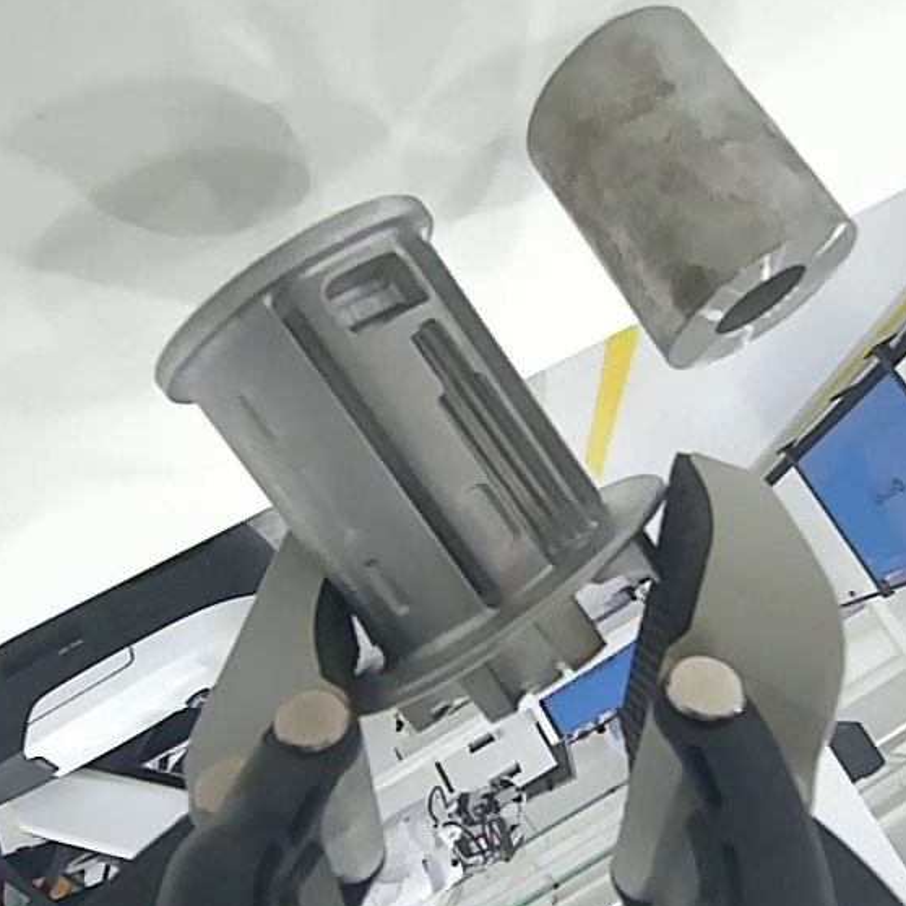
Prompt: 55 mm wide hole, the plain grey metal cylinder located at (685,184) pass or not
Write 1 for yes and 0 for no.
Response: 1

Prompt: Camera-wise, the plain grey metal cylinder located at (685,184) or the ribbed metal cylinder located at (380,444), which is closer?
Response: the ribbed metal cylinder

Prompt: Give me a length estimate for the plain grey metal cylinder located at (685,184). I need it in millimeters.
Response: roughly 61 mm

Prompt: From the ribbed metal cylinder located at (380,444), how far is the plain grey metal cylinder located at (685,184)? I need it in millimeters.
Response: roughly 71 mm

